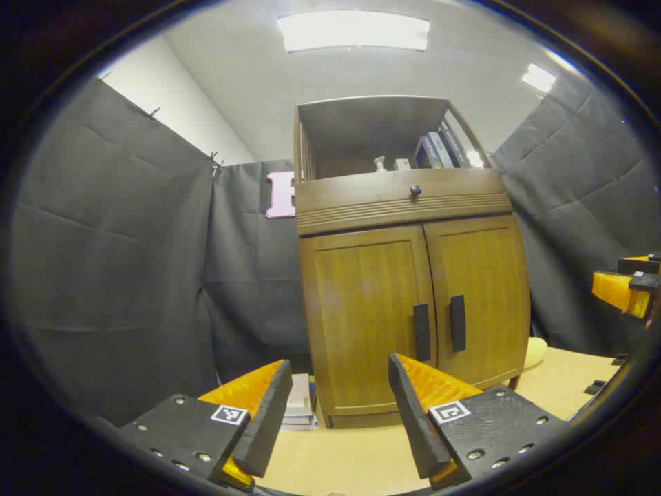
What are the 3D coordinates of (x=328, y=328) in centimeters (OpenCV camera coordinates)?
(-0.6, 19.4, 44.3)

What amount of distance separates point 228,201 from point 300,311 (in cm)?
84.4

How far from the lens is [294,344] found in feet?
3.34

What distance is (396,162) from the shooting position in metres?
0.69

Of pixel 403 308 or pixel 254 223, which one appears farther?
pixel 254 223

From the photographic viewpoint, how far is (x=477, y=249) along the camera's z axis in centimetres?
41.6

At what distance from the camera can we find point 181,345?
0.81 meters

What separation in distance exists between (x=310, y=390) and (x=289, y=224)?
91.1cm

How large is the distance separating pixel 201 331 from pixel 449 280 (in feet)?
3.88

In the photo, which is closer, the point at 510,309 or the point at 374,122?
the point at 510,309

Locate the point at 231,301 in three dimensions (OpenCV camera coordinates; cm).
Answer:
(-53.3, 32.2, 106.5)

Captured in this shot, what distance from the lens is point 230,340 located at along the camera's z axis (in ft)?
3.37

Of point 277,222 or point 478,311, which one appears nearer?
point 478,311

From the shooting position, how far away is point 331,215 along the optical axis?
0.49 meters

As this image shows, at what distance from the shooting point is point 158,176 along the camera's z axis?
2.743 feet

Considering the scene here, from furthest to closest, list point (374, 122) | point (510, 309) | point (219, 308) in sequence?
1. point (219, 308)
2. point (374, 122)
3. point (510, 309)

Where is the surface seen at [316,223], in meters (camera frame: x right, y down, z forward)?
(-0.031, -0.062, 0.488)

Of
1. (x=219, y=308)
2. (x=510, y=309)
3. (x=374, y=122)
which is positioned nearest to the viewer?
(x=510, y=309)

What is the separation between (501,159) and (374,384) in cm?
107.4

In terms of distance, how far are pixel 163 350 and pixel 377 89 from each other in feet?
8.96

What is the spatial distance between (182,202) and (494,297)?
141.7cm

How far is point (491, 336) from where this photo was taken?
0.36 metres

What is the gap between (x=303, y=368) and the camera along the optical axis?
3.215 feet
